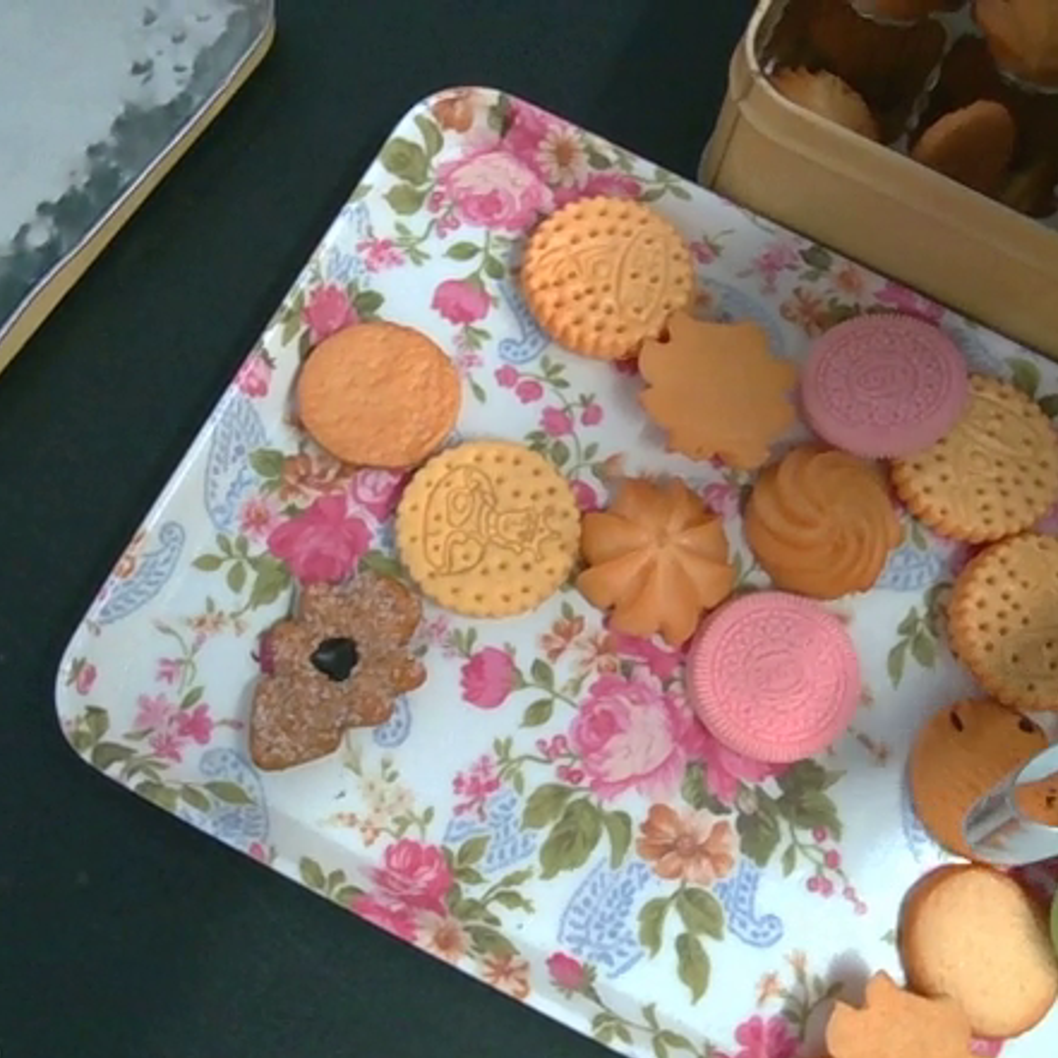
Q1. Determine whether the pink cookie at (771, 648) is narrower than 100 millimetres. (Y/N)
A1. Y

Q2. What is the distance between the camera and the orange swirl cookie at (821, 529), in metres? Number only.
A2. 0.272

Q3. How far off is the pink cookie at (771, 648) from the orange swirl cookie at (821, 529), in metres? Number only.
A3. 0.034

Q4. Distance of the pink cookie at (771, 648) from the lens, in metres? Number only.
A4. 0.272

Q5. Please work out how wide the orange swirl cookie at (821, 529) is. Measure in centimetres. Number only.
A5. 4.0

